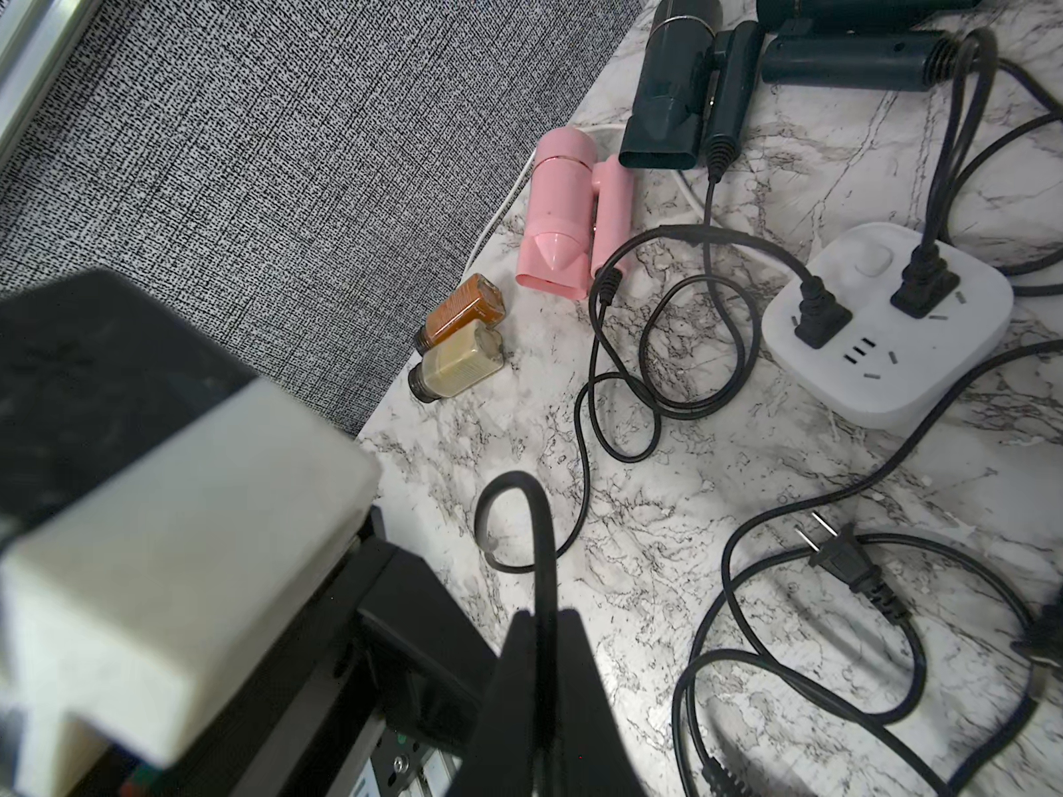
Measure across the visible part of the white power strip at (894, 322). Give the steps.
Real size ≈ 10.1 cm
Opposite edges: (822, 251), (953, 381)
Size in pixels = √((953 - 822)² + (381 - 251)²) = 185 px
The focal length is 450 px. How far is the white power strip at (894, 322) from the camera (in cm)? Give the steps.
Distance from the camera = focal length × real size / size in pixels = 450 × 10.1 / 185 = 24.6 cm
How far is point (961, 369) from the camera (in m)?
0.235
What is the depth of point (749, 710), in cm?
25.1
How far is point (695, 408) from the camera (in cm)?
32.9
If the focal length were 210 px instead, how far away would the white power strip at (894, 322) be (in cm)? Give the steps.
Distance from the camera = focal length × real size / size in pixels = 210 × 10.1 / 185 = 11.5 cm
